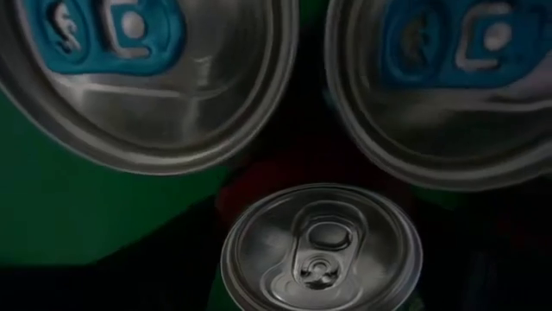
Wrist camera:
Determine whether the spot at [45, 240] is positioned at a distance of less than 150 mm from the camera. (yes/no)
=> no
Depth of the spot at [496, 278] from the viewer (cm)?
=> It's about 5.7 cm away.
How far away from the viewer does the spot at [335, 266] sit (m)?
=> It's 0.079 m away.
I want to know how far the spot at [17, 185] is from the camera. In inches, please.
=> Its depth is about 8.9 in.
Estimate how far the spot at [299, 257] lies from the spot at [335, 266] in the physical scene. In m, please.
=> Looks like 0.010 m.
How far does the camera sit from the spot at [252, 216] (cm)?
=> Close to 7.5 cm.
